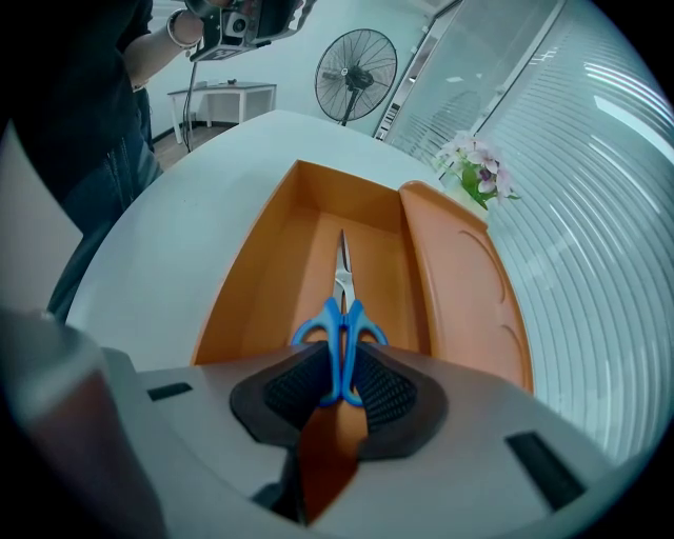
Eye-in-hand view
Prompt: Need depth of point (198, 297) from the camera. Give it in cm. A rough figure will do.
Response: 11

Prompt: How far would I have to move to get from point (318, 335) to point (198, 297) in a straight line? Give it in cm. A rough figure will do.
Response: 11

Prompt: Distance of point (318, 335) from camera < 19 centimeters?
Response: yes

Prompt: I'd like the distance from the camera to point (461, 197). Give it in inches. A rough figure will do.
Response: 12

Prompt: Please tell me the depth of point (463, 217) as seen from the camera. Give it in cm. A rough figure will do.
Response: 17

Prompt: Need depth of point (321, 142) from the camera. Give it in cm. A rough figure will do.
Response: 35

